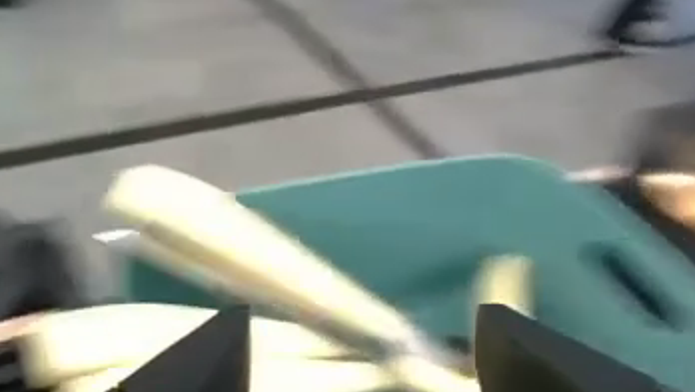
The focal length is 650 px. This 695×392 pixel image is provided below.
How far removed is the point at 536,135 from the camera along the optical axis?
7.186 ft

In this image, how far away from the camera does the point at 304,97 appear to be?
2.145m

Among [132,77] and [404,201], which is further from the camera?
[132,77]

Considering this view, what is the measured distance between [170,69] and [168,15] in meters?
0.424

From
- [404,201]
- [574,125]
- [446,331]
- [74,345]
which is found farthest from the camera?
[574,125]

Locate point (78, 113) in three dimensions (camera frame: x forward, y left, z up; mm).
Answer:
(1873, 796, 245)

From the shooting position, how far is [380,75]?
235.2 centimetres

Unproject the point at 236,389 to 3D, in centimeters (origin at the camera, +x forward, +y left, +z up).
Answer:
(8.8, 1.6, -2.7)

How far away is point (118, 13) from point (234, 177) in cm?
106.6

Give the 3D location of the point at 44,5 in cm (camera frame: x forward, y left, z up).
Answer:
(235.6, 112.8, 70.9)

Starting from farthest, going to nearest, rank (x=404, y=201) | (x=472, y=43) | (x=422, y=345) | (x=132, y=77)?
(x=472, y=43), (x=132, y=77), (x=404, y=201), (x=422, y=345)

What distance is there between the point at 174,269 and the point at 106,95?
191.1 centimetres

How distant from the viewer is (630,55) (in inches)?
112.84

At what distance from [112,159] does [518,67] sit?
5.249 ft

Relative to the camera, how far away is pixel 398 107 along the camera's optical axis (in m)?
2.187

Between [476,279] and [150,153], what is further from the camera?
[150,153]

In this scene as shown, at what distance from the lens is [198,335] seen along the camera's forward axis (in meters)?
0.090

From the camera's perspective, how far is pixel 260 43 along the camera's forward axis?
7.879 feet

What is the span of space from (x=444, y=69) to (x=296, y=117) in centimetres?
69.7

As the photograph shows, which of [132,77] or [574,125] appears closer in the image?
[132,77]

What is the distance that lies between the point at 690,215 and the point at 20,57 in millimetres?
2169

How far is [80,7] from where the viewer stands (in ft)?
7.829

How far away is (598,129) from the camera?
230.0 centimetres
